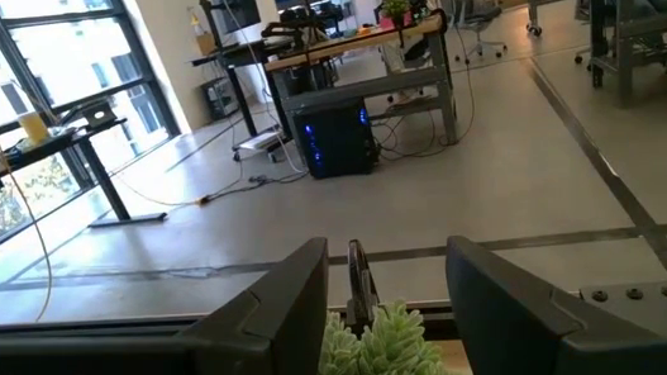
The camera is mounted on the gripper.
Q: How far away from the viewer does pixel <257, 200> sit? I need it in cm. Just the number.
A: 292.7
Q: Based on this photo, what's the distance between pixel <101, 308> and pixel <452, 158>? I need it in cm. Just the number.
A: 222.2
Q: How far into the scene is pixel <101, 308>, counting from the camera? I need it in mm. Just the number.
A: 2187
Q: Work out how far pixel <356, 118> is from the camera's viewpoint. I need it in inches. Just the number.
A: 111.9
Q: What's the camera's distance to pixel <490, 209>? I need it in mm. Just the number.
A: 2030
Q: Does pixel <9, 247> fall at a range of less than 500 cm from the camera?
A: yes
